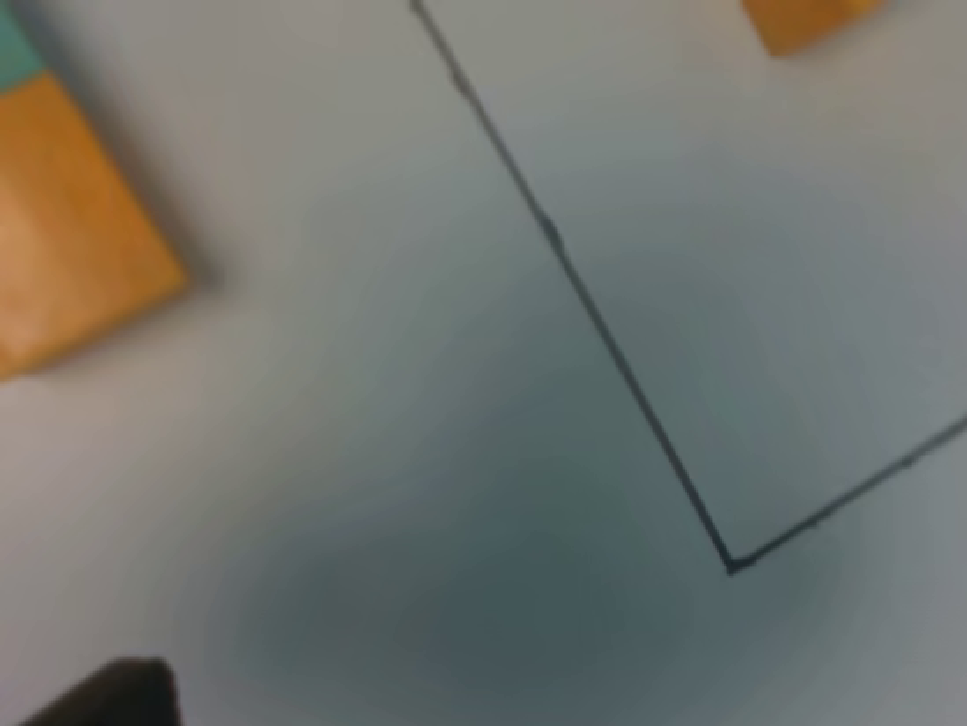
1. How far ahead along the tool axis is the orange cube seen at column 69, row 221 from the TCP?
Only counting the approach direction, the orange cube seen at column 69, row 221 is forward of the fingertip plane by 9.1 cm.
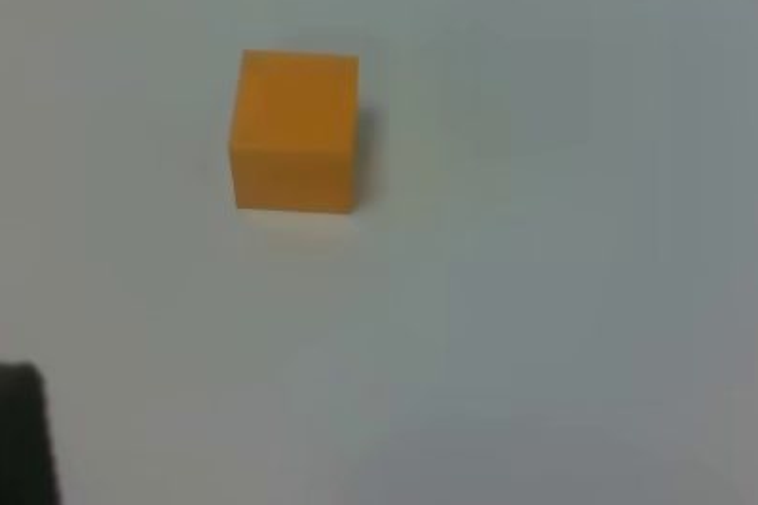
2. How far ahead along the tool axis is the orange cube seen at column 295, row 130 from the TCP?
Only counting the approach direction, the orange cube seen at column 295, row 130 is forward of the fingertip plane by 24.8 cm.
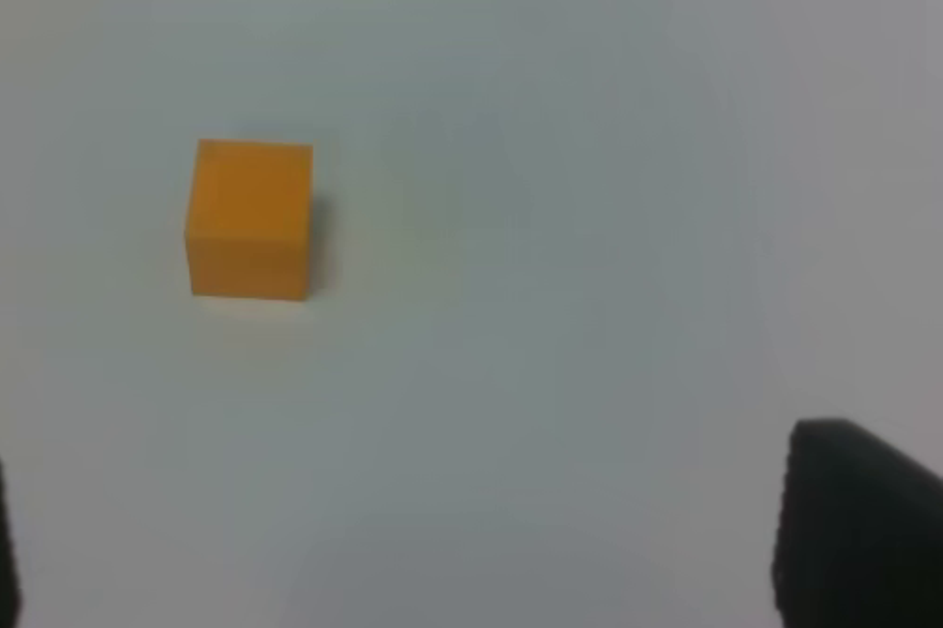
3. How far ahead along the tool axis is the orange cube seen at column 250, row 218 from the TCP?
Only counting the approach direction, the orange cube seen at column 250, row 218 is forward of the fingertip plane by 24.8 cm.
